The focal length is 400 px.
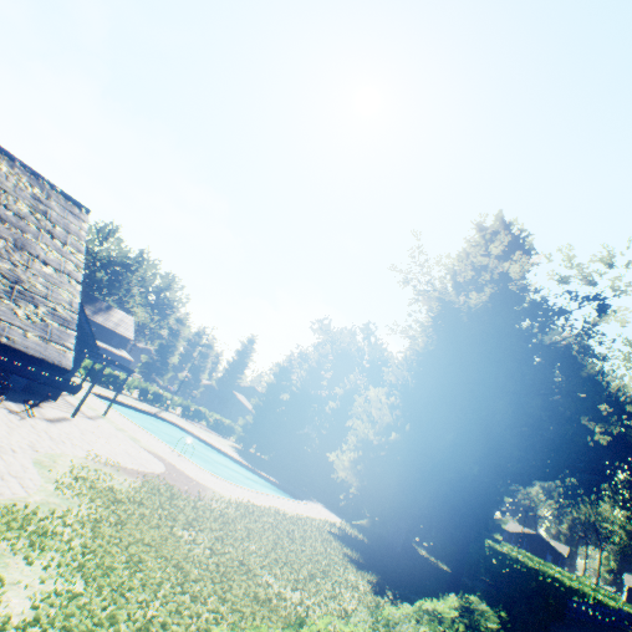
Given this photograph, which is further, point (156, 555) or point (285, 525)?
point (285, 525)

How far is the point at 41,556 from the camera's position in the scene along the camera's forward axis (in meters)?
7.75

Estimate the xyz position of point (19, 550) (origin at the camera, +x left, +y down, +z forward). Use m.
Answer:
(5.40, 4.29, 7.74)

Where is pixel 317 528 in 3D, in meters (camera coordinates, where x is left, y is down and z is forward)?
(-0.19, 11.27, 21.56)

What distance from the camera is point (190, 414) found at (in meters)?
53.3

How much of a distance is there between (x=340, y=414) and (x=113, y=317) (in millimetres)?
60454

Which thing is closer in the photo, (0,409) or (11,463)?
(11,463)

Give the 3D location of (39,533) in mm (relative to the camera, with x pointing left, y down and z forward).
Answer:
(5540, 4373, 8483)

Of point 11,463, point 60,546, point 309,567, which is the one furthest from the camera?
point 309,567

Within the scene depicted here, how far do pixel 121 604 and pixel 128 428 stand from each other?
19.8 m

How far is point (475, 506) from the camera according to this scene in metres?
22.1

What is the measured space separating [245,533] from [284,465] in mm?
28649

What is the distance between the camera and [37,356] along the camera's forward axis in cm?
446

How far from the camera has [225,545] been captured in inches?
493

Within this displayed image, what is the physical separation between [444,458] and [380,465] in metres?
4.45

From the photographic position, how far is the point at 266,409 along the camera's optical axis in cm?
4599

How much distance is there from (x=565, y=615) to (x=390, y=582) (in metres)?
22.1

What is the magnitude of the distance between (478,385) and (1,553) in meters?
23.3

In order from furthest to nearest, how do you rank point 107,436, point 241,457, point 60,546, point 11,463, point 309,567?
point 241,457, point 107,436, point 309,567, point 11,463, point 60,546

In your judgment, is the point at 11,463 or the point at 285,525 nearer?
the point at 11,463

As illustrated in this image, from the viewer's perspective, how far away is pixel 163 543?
35.3 feet

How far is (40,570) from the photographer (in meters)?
7.43

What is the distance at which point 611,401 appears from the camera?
37.7 meters
